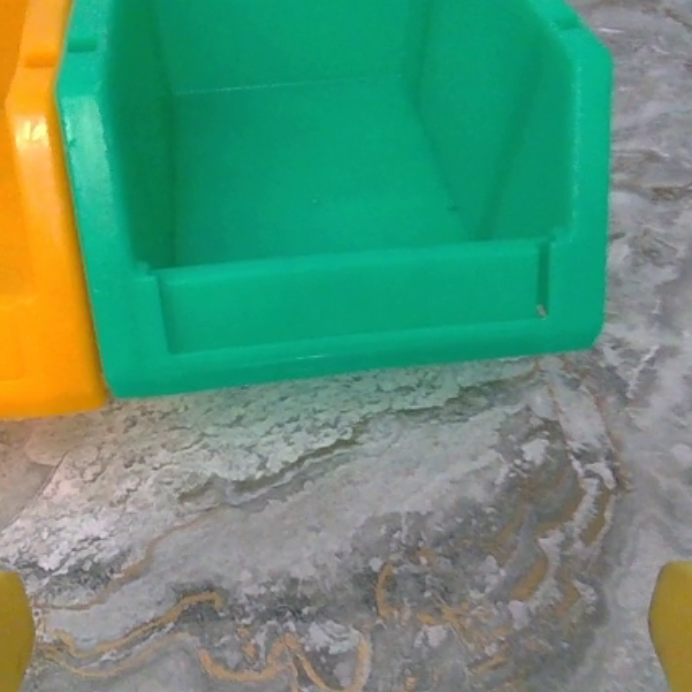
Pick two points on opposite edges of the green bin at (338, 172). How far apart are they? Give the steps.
Real span ≈ 11.4 cm
Edges: (71, 183), (607, 183)
Span in pixels = 607 - 71 = 536 px
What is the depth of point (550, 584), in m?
0.15
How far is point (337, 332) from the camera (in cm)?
13.8
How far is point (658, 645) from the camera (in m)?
0.09
